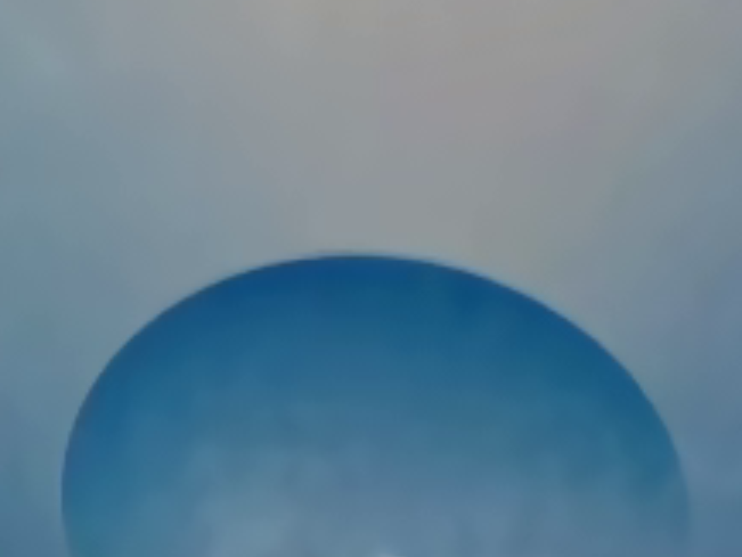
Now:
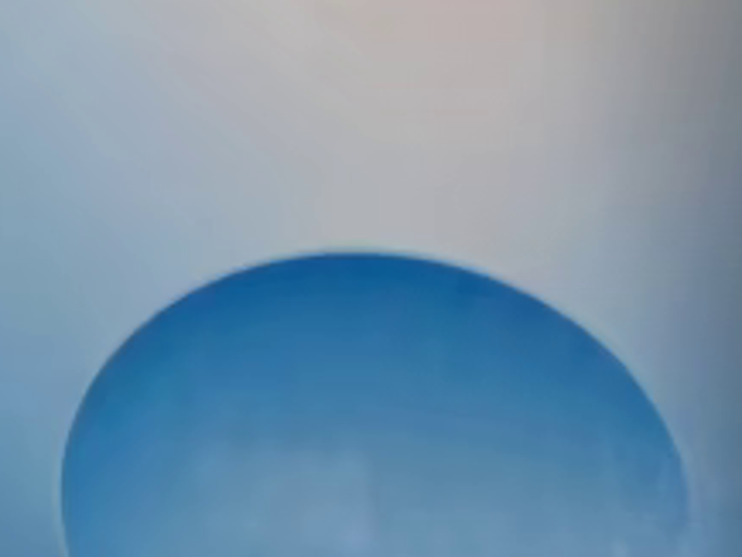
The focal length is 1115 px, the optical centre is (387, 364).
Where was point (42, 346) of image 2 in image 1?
moved
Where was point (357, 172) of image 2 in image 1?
moved
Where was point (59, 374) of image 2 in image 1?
moved
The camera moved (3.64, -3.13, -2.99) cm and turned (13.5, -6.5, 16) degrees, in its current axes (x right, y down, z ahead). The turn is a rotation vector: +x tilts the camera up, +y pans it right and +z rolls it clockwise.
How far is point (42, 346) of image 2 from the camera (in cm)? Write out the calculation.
In image 1: it moved, so can't triangulate
Depth ≈ 7.7 cm
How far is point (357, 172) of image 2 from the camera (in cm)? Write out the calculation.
In image 1: it moved, so can't triangulate
Depth ≈ 7.1 cm
